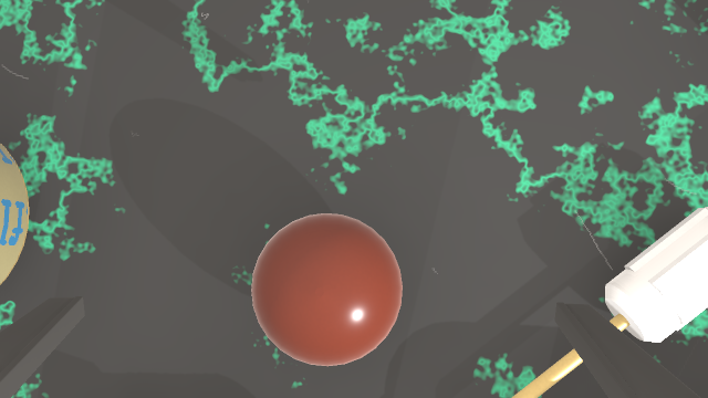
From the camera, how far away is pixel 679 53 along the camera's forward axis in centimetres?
20.2

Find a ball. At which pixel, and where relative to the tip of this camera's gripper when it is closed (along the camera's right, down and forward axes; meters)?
(326, 290), offset (0.000, -0.001, 0.018)

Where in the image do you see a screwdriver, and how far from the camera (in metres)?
(651, 293), 0.174 metres

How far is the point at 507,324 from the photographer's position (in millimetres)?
196

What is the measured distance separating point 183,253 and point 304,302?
0.208 ft

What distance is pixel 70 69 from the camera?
211 millimetres

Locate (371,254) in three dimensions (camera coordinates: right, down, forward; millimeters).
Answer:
(5, 15, 165)

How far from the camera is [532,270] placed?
0.197 meters

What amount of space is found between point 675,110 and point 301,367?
0.145 m

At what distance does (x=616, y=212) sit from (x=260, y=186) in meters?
0.114

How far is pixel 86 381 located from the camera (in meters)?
0.201

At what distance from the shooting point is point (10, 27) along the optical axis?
214 millimetres

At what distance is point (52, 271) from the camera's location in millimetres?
205

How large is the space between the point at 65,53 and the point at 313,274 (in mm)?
123

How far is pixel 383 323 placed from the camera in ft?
0.544

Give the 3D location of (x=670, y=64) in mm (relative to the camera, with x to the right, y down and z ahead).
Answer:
(102, -43, 202)
